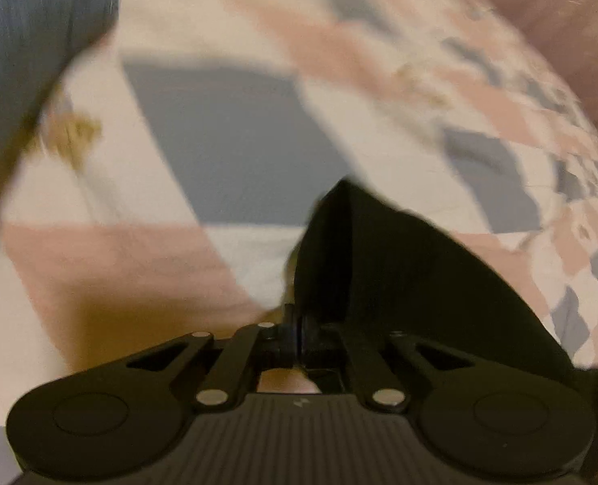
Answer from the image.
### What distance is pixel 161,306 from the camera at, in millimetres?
133 mm

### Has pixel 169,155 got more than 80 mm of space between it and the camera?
Yes

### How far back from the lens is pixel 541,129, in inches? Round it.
14 in

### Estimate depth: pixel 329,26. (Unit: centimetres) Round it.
23 cm

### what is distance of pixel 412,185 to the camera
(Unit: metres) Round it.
0.22 m

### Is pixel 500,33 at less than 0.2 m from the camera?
No

